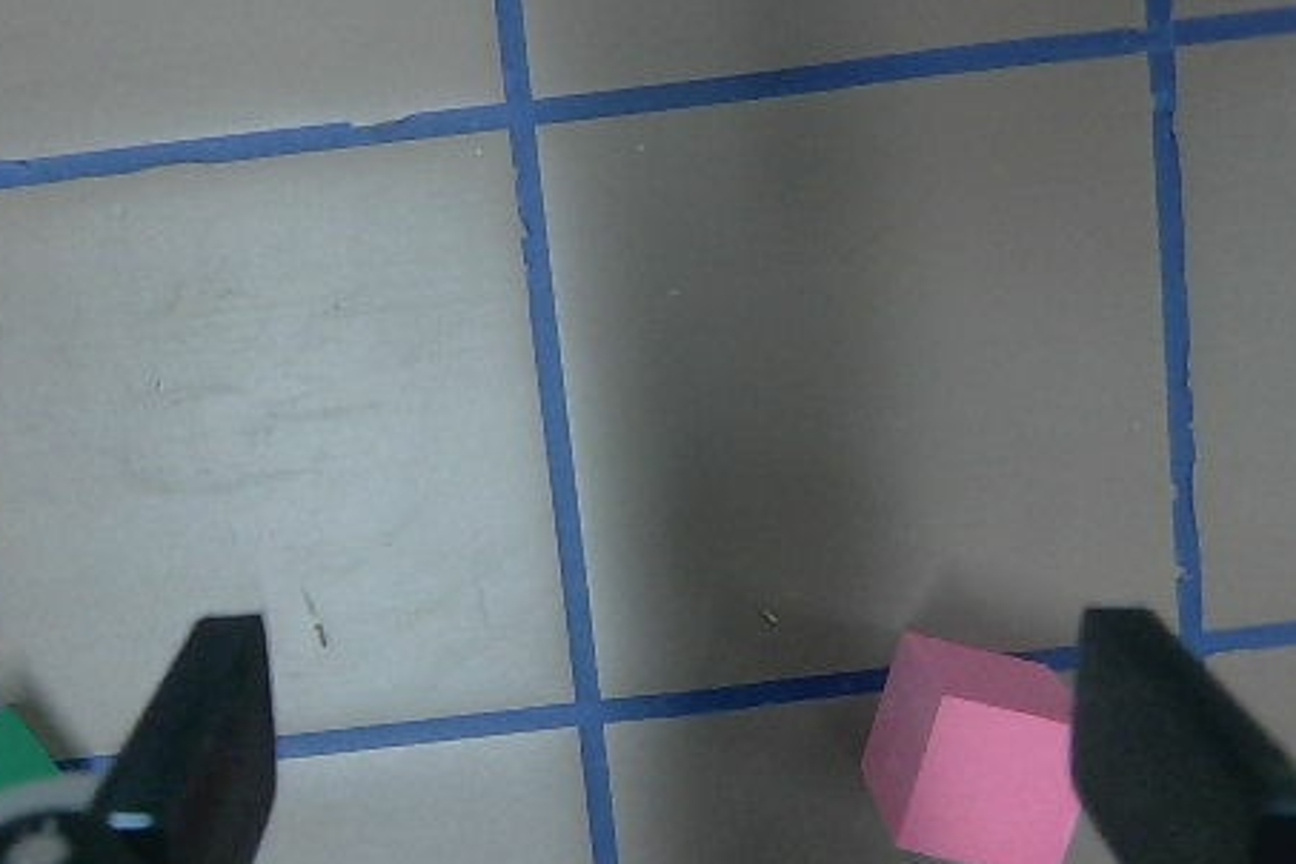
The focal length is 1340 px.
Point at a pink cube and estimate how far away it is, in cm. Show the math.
Pixel: (968, 776)
Edges: (952, 860), (1003, 655)
Apparent size = √((1003 − 952)² + (860 − 655)²) = 211 px
Physical size ≈ 7.8 cm
Depth = focal length × physical size ÷ apparent size = 1340 × 7.8 ÷ 211 = 49.5 cm
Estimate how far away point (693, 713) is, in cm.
53.0
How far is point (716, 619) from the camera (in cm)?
52.4
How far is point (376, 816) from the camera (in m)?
0.536
